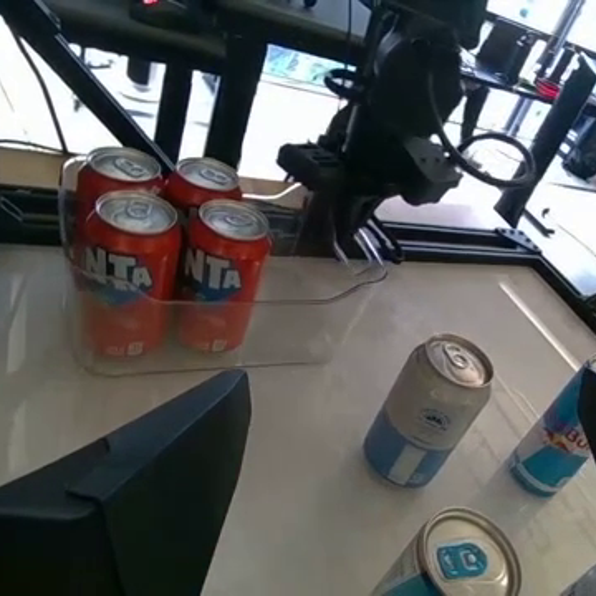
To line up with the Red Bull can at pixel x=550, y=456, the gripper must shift right.
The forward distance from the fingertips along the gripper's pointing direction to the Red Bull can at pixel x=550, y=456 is 28.5 cm.
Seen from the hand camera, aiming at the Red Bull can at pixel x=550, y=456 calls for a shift down.
